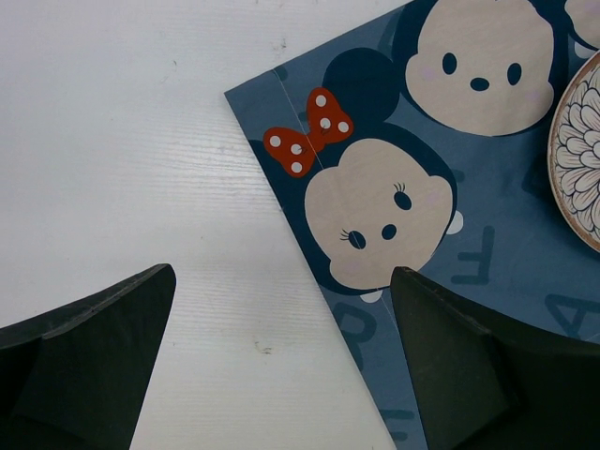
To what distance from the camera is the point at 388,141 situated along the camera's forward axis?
0.329m

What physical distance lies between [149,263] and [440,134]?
286 millimetres

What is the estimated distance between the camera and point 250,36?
31.6 cm

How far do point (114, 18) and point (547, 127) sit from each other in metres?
0.398

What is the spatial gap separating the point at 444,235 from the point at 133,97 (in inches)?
11.93

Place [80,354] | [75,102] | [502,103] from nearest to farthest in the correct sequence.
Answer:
[80,354] < [75,102] < [502,103]

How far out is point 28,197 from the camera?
0.314 meters

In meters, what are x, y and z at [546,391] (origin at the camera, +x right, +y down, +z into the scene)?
(0.040, 0.026, 0.058)

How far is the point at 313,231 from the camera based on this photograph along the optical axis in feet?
1.081

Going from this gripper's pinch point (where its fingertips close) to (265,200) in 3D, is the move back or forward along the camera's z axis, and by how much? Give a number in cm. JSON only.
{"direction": "forward", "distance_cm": 17.7}

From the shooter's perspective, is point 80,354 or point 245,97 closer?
point 80,354

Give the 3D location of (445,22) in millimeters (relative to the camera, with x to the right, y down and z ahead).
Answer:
(134, -187, 324)

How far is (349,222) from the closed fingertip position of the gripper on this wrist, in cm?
19.1

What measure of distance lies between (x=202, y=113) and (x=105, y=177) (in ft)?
0.330

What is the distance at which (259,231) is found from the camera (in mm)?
328

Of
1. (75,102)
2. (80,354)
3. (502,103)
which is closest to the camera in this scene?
(80,354)

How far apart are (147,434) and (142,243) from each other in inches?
7.01

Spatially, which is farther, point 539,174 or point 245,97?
point 539,174

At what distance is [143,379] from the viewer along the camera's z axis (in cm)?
12.3

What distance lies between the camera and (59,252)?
319 mm

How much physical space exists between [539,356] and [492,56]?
352 mm

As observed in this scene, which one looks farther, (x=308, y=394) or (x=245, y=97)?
(x=308, y=394)

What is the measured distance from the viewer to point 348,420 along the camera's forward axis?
34.7 centimetres

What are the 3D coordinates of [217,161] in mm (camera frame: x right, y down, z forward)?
(-69, -60, 322)

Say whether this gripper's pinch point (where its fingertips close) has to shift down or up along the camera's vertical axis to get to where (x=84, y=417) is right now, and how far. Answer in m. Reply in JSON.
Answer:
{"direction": "down", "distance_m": 0.028}

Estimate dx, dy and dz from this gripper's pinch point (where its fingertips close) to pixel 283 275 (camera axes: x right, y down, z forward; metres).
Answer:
(-0.006, 0.023, 0.183)

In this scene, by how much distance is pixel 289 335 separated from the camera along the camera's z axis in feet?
1.106
